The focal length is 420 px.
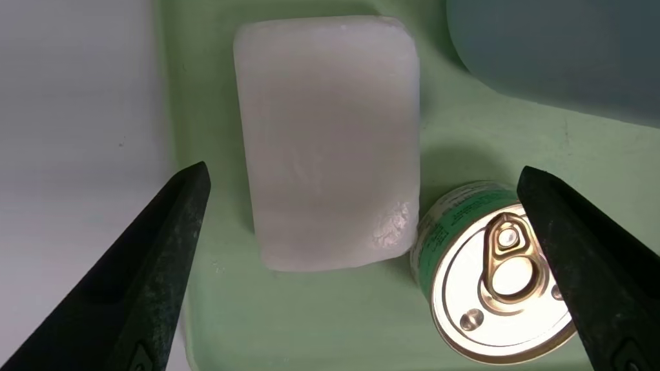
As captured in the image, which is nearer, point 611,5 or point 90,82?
point 611,5

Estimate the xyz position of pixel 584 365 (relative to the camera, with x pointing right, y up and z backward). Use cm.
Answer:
(12.9, -9.1, -20.8)

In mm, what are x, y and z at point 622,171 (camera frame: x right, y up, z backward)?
(127, 6, -180)

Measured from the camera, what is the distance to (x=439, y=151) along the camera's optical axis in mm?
169

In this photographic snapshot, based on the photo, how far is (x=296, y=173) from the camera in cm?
13.9

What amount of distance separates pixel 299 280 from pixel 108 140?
94 mm

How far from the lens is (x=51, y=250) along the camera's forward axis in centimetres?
16.7

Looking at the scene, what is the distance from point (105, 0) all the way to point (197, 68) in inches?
1.51

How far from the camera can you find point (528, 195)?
0.118 m

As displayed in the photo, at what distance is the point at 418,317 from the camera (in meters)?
0.190

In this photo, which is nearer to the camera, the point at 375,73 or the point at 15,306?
the point at 375,73

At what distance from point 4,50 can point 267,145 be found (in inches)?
3.99

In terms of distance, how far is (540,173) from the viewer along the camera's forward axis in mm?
115

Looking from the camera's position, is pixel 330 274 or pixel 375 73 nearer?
pixel 375 73

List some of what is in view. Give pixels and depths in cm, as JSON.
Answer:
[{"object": "white soap", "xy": [330, 142], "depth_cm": 13.7}]

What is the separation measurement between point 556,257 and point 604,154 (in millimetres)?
100

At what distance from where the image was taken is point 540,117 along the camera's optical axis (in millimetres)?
170

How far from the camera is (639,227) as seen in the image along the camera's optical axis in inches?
7.44
